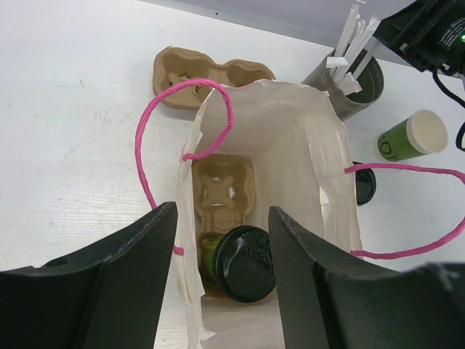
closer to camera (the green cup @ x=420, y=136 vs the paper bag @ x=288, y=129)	paper bag
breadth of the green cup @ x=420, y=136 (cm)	7
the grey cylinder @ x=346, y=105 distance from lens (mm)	435
